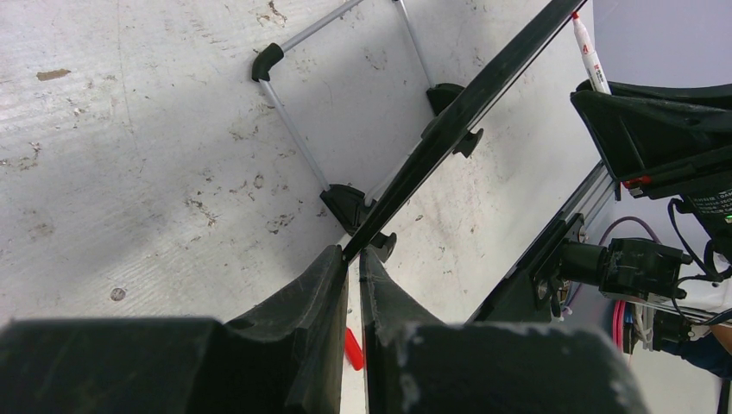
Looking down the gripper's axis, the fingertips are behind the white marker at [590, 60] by 191 mm.
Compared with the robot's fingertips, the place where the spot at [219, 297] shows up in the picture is lower.
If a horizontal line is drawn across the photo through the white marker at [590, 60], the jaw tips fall below it.
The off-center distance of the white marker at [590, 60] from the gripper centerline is 178 mm to the right.
